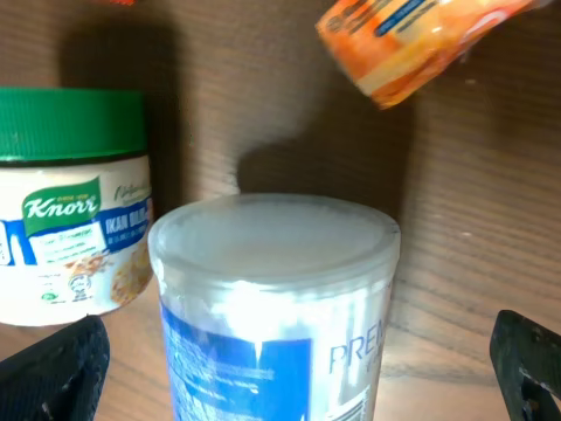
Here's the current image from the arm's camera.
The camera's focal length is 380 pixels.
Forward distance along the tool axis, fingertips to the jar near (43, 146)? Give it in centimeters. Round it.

4 cm.

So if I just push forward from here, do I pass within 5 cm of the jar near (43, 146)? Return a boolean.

False

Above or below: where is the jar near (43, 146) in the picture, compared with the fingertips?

Above.

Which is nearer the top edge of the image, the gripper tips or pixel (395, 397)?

The gripper tips.

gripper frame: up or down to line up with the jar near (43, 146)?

Up.

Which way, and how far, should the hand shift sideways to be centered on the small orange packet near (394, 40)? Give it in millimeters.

24 mm to the right.

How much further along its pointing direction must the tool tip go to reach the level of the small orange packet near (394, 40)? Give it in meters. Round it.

0.03 m.

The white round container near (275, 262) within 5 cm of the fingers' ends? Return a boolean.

True

